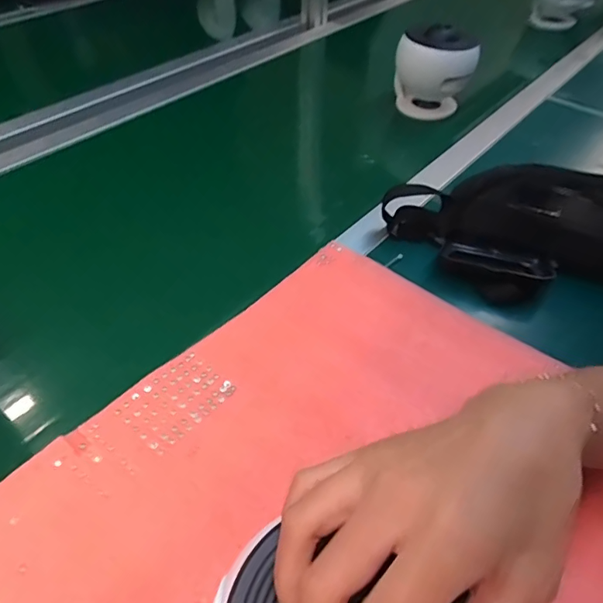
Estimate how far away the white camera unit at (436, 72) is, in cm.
71.0
